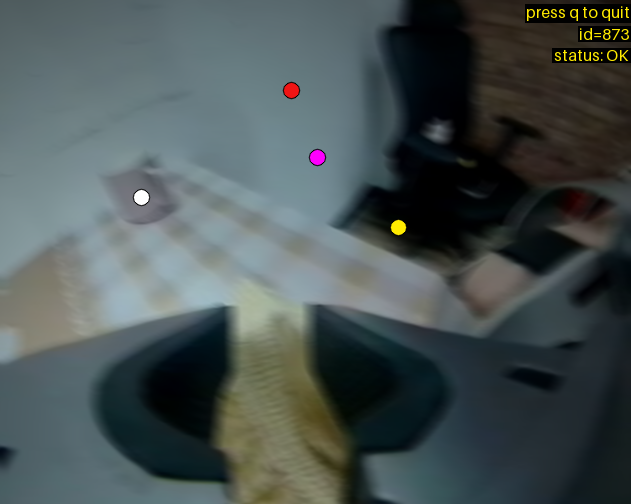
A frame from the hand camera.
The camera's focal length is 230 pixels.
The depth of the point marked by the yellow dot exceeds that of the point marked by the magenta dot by 56cm.
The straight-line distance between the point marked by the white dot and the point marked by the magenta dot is 67cm.
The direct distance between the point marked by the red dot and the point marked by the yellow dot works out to 103cm.
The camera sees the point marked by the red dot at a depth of 56cm.
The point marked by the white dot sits 26cm from the camera.
